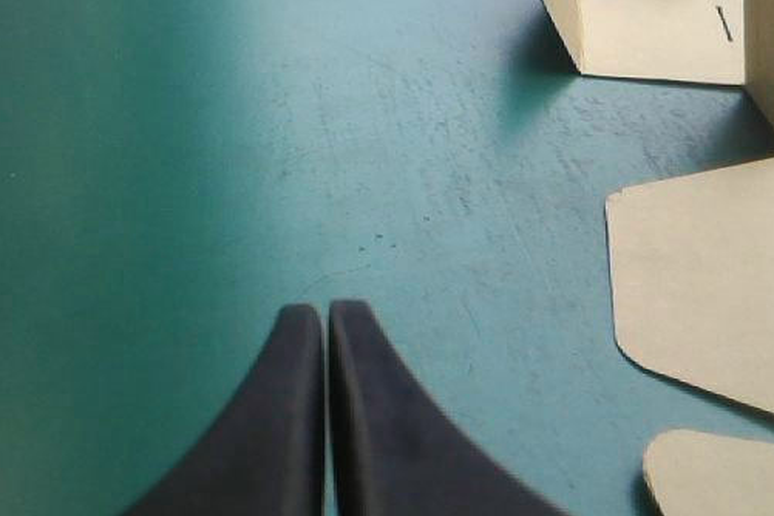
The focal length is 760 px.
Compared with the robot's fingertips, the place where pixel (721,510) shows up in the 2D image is lower.
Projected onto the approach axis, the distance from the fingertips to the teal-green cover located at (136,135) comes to 15 in.
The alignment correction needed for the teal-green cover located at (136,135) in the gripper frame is 5 in left and 4 in down.
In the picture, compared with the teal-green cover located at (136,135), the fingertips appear lower.
